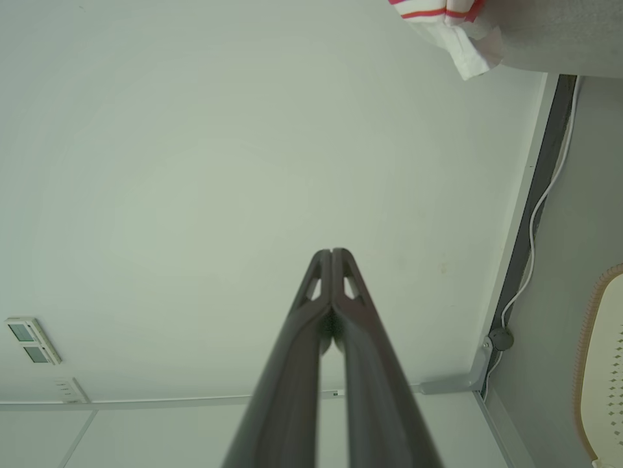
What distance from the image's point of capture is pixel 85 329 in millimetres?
796

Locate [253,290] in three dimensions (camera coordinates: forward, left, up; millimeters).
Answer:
(742, 131, -129)

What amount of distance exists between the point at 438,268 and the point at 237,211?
1.510 feet

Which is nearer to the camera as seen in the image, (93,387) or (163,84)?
(163,84)

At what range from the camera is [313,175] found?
619 mm

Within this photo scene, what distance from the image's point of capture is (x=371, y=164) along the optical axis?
610 mm

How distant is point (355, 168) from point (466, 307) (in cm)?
46.0

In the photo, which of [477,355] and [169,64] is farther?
[477,355]

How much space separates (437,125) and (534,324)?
0.491 m

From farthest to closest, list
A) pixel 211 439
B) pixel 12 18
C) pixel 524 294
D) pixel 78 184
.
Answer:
pixel 211 439 > pixel 524 294 > pixel 78 184 > pixel 12 18

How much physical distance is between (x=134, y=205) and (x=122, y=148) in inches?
4.44

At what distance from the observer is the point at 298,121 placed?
1.873ft

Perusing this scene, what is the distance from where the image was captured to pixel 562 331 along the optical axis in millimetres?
603

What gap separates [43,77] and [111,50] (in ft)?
0.426

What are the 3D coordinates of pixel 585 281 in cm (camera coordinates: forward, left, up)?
(54.2, -48.6, -8.4)

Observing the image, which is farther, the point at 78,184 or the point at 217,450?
the point at 217,450

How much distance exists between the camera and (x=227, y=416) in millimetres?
867

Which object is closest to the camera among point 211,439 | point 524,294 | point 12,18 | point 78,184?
point 12,18

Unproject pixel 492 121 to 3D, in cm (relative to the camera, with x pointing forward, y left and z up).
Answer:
(57.0, -33.3, 20.5)

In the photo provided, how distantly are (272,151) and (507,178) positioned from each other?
0.463m

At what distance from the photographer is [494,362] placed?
2.764ft

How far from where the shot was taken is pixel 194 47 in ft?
1.667

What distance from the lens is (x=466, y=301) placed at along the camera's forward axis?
0.768 metres
